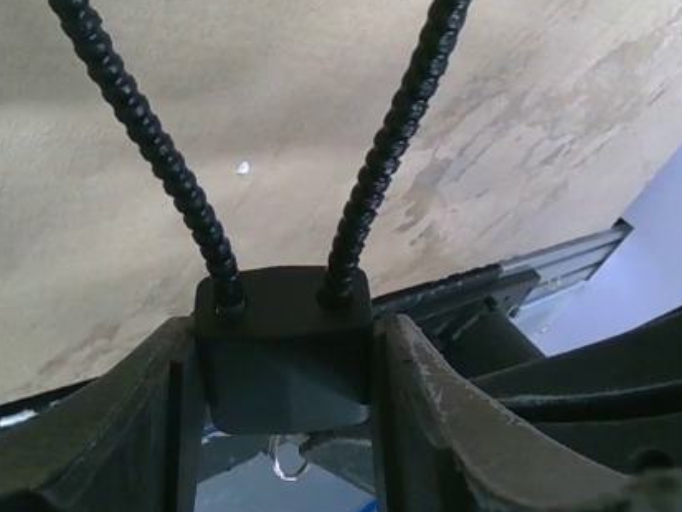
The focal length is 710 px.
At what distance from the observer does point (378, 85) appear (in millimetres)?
243

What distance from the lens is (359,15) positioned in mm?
207

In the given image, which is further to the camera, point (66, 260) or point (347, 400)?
point (66, 260)

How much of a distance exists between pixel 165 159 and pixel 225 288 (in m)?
0.028

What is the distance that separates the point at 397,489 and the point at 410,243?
262mm

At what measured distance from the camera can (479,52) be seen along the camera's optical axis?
0.895 ft

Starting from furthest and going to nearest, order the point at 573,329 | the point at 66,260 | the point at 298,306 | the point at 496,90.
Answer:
the point at 573,329
the point at 496,90
the point at 66,260
the point at 298,306

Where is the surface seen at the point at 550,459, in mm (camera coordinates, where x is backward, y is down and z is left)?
(-79, 22, -23)

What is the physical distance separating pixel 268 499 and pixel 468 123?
333 millimetres

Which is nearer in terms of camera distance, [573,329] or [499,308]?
[499,308]

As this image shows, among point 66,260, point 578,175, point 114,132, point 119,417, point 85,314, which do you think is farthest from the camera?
point 578,175

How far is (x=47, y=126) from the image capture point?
0.532 ft

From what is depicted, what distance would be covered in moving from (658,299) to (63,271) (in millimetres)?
632

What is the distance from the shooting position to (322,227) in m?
0.291

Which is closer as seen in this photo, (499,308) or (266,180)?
(266,180)

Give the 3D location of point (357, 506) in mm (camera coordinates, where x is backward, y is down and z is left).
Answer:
(-784, 269, -17)

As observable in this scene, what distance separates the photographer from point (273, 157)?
232mm

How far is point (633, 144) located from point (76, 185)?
0.448m

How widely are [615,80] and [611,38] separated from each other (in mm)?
50

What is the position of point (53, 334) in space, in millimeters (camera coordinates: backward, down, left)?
(-224, 24, 91)

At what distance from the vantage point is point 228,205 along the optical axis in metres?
0.235

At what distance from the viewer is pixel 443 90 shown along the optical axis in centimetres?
27.4

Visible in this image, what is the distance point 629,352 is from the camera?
0.606ft
